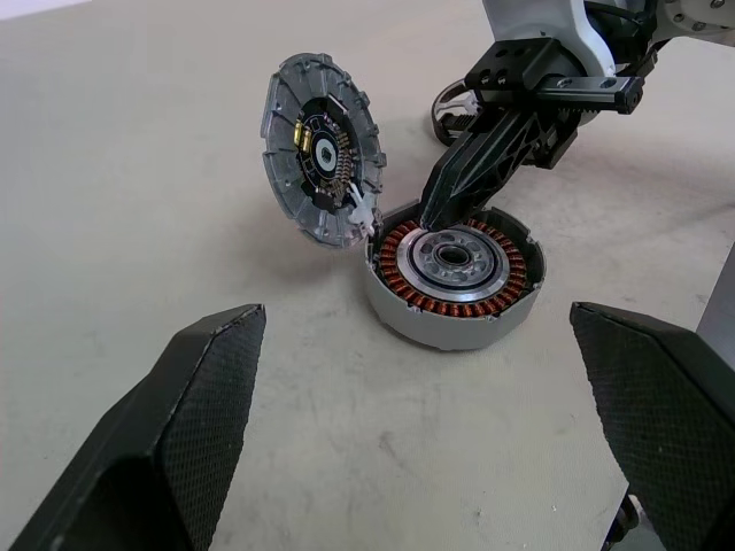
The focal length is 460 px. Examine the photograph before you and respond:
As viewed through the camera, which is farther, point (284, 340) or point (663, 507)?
point (284, 340)

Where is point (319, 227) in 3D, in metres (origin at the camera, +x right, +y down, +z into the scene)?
(-0.018, -0.019, 0.170)

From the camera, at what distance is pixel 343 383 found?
18.3 centimetres

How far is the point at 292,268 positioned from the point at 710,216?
243 millimetres

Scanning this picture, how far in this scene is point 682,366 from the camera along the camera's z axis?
67mm

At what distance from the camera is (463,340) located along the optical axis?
184mm

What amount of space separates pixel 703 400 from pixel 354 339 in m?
0.146

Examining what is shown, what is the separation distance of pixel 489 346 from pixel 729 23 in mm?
178

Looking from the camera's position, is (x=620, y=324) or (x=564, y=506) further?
(x=564, y=506)

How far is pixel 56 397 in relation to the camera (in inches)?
6.89

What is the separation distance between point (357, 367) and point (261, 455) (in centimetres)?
5.1

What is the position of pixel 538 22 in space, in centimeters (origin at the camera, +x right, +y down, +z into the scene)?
(7.7, -11.5, 19.9)

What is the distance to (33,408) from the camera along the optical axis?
172mm

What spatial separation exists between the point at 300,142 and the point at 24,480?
154 mm

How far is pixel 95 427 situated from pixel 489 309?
0.152m

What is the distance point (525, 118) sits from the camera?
0.659 feet

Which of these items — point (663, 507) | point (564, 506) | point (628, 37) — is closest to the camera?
point (663, 507)

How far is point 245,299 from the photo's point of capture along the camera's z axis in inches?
8.32

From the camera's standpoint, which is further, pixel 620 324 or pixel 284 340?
pixel 284 340

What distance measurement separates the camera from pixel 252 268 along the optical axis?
8.78 inches

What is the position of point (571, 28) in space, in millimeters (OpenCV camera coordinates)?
(89, -109, 191)

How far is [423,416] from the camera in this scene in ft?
0.570

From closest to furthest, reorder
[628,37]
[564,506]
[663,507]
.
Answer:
1. [663,507]
2. [564,506]
3. [628,37]
